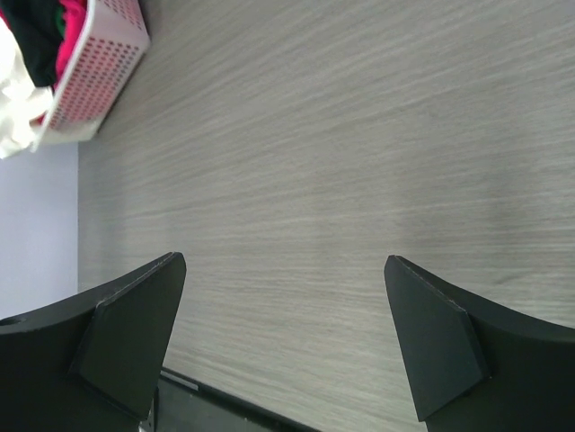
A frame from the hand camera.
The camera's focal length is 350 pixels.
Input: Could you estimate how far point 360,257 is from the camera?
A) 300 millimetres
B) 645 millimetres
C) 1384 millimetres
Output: A
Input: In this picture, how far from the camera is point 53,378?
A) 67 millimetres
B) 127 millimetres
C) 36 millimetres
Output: A
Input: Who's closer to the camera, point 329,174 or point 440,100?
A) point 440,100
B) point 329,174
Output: A
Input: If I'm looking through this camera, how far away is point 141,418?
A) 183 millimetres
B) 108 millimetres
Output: B
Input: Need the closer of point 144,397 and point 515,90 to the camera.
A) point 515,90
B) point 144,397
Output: B
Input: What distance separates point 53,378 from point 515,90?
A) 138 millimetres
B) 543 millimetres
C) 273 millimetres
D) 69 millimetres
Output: C
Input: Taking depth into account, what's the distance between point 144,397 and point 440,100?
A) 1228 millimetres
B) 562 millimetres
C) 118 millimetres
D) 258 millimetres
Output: D
